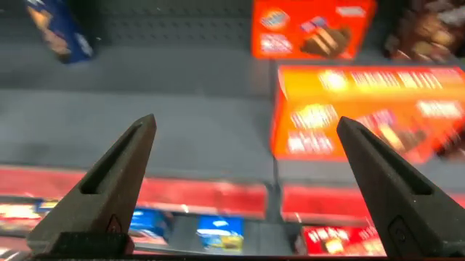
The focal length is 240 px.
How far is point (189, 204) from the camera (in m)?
0.293
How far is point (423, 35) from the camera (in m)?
0.379
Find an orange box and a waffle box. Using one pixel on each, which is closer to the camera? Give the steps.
Orange box: at (306, 29), depth: about 38.9 cm
Waffle box: at (325, 241), depth: about 49.6 cm
Comparison: 38.9 < 49.6
Closer: orange box
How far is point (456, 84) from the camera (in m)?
0.210
